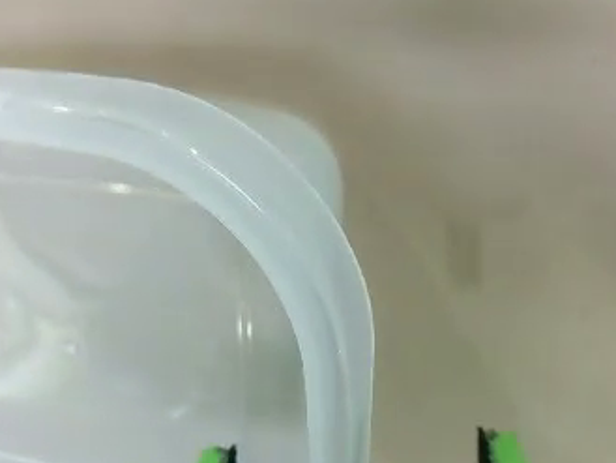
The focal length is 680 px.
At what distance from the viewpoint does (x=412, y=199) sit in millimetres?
177

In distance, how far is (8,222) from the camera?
204mm

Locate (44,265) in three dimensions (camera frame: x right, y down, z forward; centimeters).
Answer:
(-8.4, 0.9, 20.6)

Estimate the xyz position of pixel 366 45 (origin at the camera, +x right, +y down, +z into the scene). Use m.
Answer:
(0.014, -0.046, 0.166)

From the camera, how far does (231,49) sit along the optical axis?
17.3 centimetres

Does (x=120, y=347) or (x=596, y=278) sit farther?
(x=120, y=347)

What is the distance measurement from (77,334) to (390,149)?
11.7 centimetres

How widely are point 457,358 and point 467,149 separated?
61 millimetres

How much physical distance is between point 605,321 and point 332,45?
0.104 m

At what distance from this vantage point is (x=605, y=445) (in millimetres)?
188

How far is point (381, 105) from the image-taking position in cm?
17.0

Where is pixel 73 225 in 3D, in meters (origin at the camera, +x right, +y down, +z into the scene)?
(-0.071, -0.003, 0.198)

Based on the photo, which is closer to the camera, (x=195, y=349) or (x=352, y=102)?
(x=352, y=102)

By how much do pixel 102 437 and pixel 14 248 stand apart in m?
0.073

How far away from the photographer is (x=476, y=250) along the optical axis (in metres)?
0.177

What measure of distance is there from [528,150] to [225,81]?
0.080m

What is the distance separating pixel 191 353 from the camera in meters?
0.203

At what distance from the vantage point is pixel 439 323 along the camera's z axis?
0.613 feet

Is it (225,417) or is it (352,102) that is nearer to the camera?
(352,102)

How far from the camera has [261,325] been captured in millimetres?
195

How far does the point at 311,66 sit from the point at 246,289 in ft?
0.213
